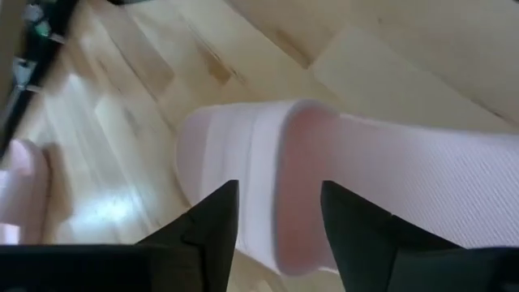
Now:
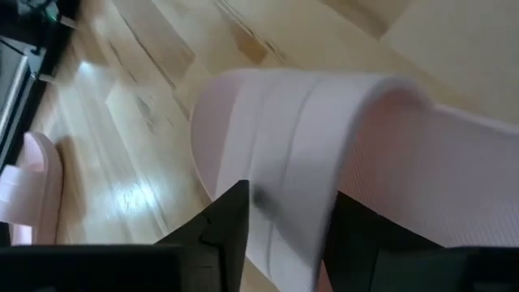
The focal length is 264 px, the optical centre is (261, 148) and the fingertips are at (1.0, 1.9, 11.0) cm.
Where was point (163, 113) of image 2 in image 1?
[147, 121]
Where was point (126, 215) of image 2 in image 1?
[114, 214]
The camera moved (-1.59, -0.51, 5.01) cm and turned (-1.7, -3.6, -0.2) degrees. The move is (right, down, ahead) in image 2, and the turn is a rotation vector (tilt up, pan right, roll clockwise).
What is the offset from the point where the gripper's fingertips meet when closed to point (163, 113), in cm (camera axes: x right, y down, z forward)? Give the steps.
Match in image 1: (147, 121)
Lens distortion: small
Without the rotation = (147, 121) rotated by (1.7, 3.6, 0.2) degrees = (166, 113)
Disparity in x = 166 - 163 = 3 px, too small to triangulate
Depth: about 25.2 cm
Right of the camera = (x - centre x) * depth / focal length = (163 - 261) * 25.2 / 264 = -9.4 cm
Down from the camera = (y - centre y) * depth / focal length = (113 - 148) * 25.2 / 264 = -3.3 cm
From the fingertips = (right, down, depth) - fingertips = (-9.4, -3.3, 25.2) - (1.0, 1.9, 11.0) = (-10.4, -5.2, 14.2) cm
If I closed now, would that point be between the fingertips? no
